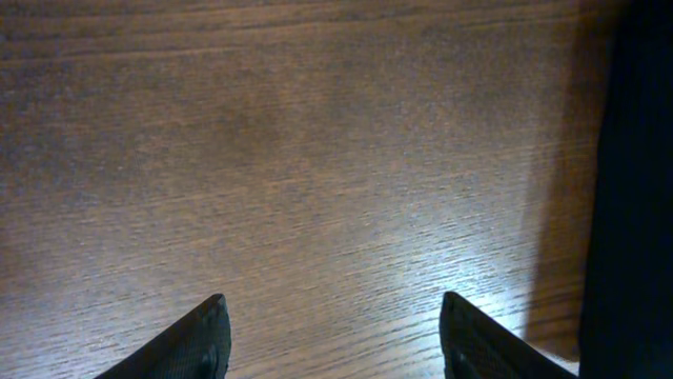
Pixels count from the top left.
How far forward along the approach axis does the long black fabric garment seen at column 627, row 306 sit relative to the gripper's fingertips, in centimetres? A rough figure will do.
5 centimetres
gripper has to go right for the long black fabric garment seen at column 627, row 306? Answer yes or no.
yes
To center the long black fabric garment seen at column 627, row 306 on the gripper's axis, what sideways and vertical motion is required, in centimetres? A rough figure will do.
right 14 centimetres; down 5 centimetres
